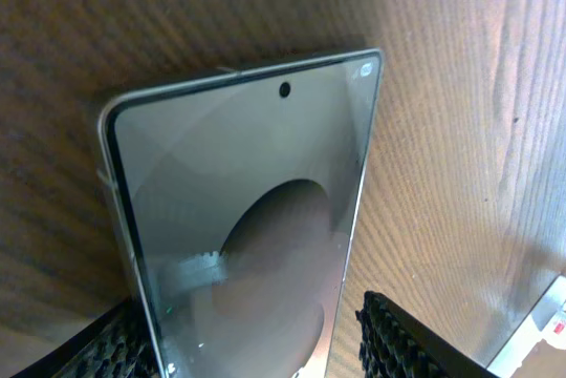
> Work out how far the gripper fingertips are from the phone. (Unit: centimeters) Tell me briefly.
4.7 cm away.
